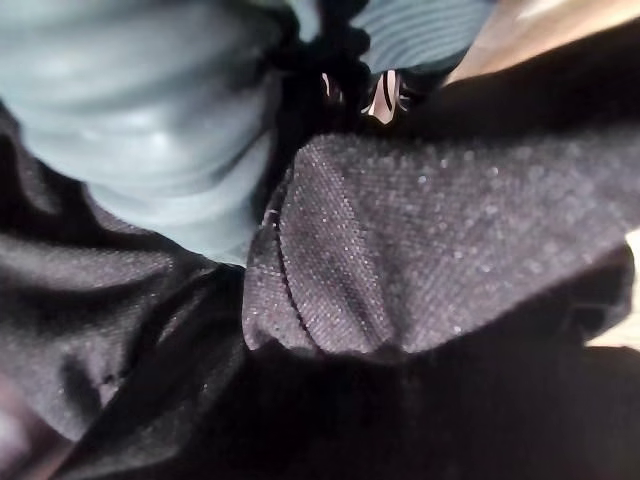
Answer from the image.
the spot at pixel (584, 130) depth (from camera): 4.7cm
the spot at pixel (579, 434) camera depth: 5.2cm
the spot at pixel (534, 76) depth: 6.2cm
